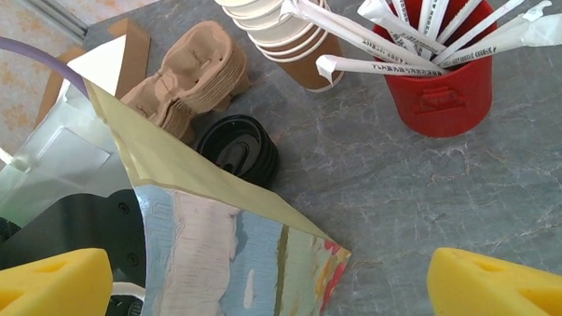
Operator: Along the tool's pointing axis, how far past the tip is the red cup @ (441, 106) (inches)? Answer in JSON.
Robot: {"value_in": 8.4}
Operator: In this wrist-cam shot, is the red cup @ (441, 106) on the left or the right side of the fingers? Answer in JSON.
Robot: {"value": "right"}
